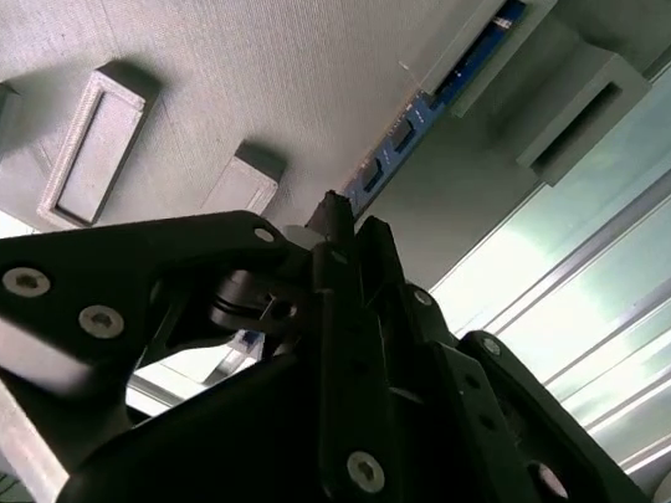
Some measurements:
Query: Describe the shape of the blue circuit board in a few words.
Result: long, thin rectangular strip
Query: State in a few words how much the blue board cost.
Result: can't tell from the photo
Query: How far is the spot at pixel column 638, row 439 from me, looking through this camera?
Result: ~9.7 in.
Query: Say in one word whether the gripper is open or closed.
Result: closed
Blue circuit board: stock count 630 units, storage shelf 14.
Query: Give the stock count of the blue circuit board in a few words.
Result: 630 units
